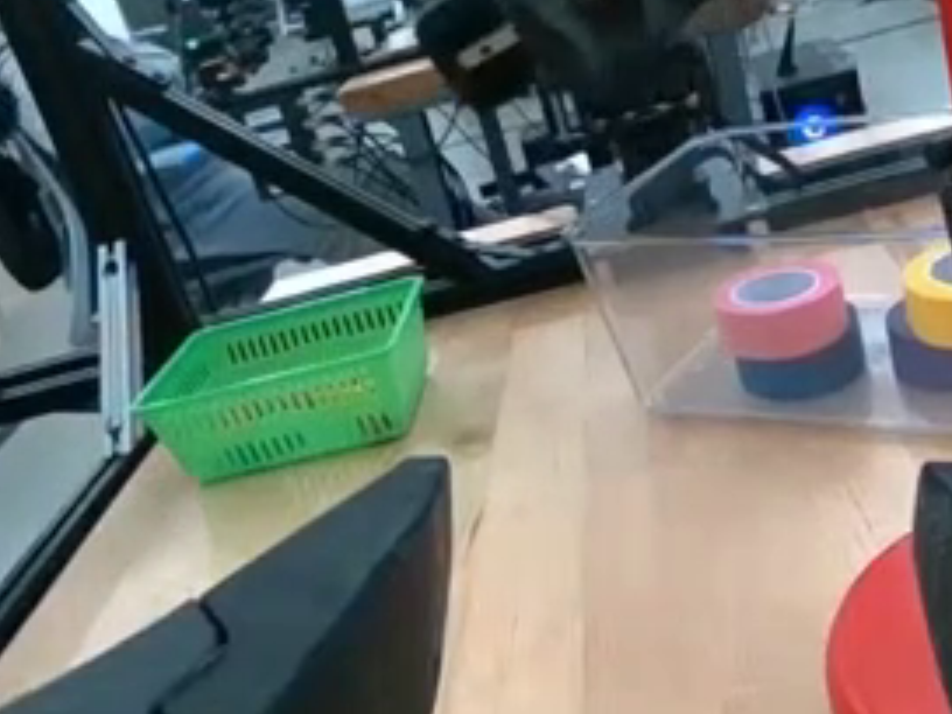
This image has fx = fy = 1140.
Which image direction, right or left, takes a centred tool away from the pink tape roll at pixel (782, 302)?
left

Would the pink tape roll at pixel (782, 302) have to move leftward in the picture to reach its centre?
yes

